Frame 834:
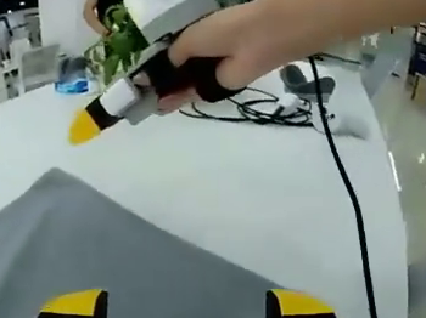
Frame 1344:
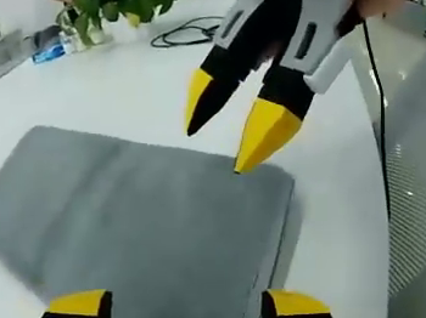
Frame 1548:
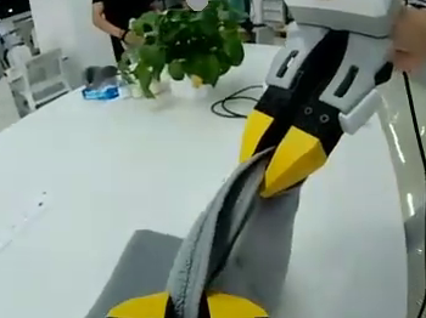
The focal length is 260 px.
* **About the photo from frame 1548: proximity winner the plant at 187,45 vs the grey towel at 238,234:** grey towel
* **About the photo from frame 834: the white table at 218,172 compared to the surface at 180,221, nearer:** surface at 180,221
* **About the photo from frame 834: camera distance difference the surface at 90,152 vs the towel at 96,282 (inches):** 8
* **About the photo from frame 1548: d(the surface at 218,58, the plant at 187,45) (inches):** 3
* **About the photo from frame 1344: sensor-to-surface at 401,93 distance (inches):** 10
